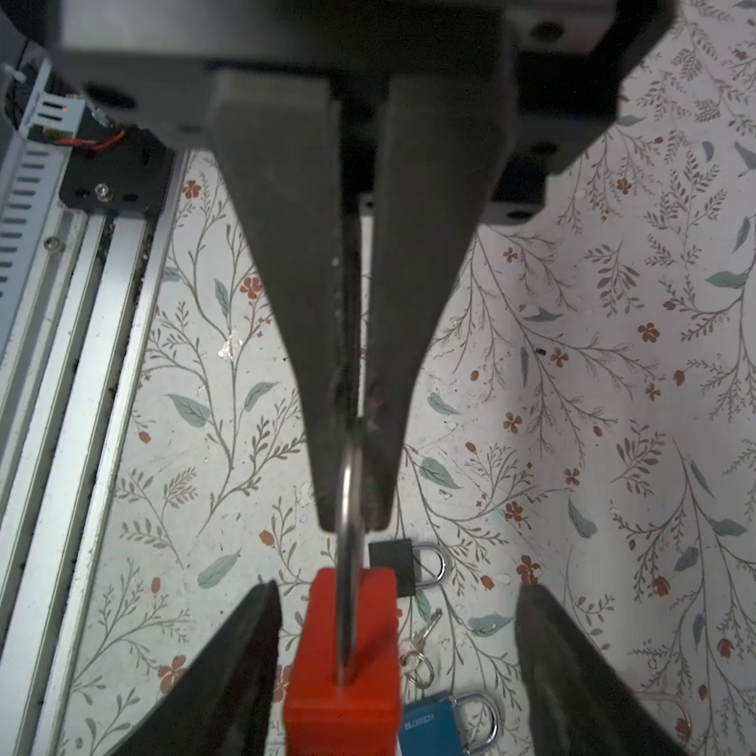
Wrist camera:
Looking from the camera, where would a wedge on the blue padlock located at (x=435, y=728) stop it from drifting sideways into the thin metal bar located at (x=58, y=691), right or left?
=> Left.
From which side of the photo should a sideways-moving cover start so that the blue padlock located at (x=435, y=728) stays visible longer than the thin metal bar located at (x=58, y=691), left or right?
=> Left.
